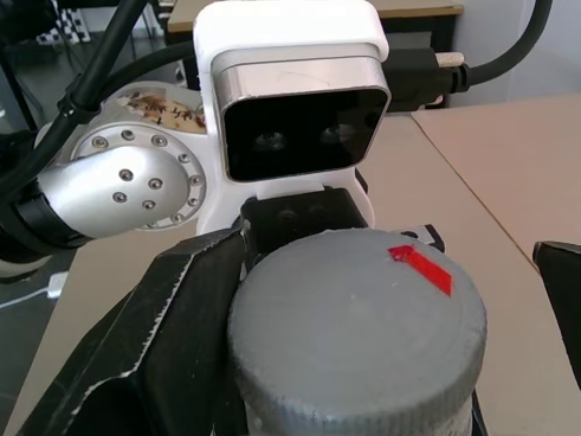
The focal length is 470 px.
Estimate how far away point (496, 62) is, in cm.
15.0
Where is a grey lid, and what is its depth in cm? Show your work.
Position in the image: (354, 325)
Edge pixels: (227, 326), (482, 365)
Span in the image = √((482 − 227)² + (365 − 326)²) = 258 px
True span ≈ 4.5 cm
Depth = focal length × true span ÷ span in the image = 470 × 4.5 ÷ 258 = 8.2 cm
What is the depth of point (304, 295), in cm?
8.9
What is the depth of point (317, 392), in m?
0.071
